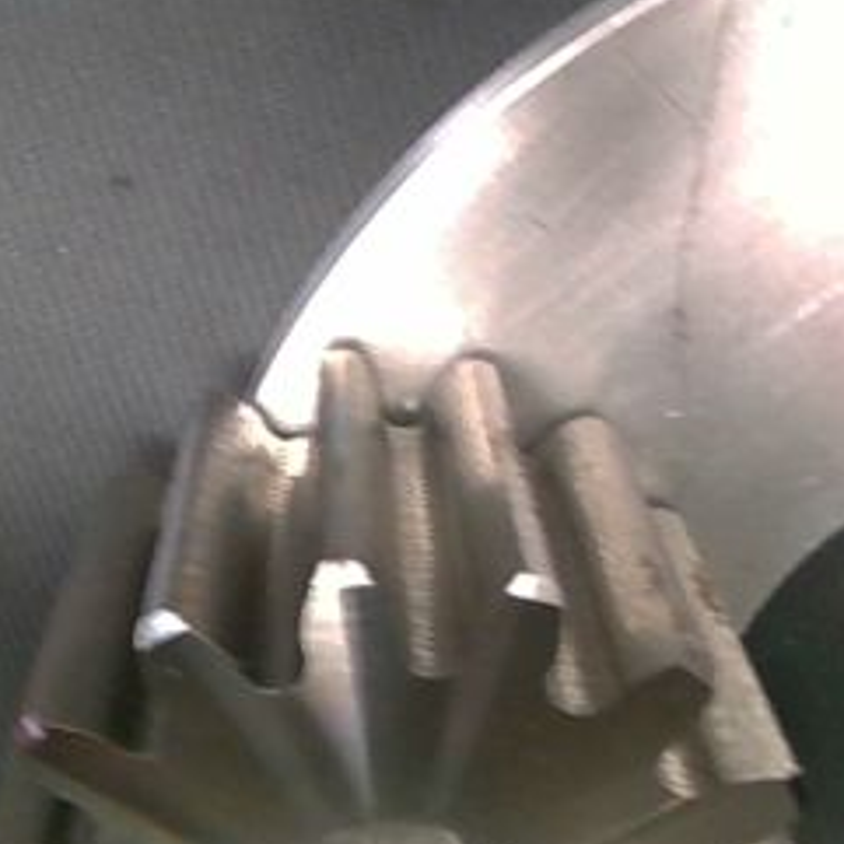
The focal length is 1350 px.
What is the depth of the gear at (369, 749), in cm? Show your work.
Actual span ≈ 4.3 cm
Edges: (19, 749), (786, 749)
Span in the image = 786 - 19 = 767 px
Distance = focal length × actual span / span in the image = 1350 × 4.3 / 767 = 7.6 cm
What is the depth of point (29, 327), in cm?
10.6
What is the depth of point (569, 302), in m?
0.096
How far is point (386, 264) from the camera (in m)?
0.096
